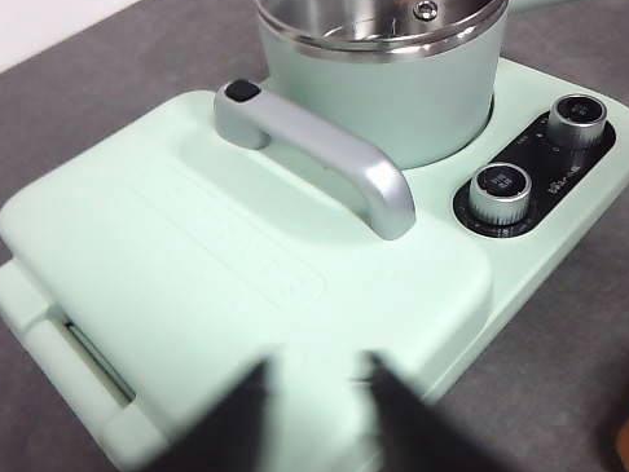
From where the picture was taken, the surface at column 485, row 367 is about 13 in away.
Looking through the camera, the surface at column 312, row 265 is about 12 in away.
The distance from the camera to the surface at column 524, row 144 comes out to 15 in.
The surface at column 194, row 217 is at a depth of 13 in.
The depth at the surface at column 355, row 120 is 14 in.
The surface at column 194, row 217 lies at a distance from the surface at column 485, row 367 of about 7 in.
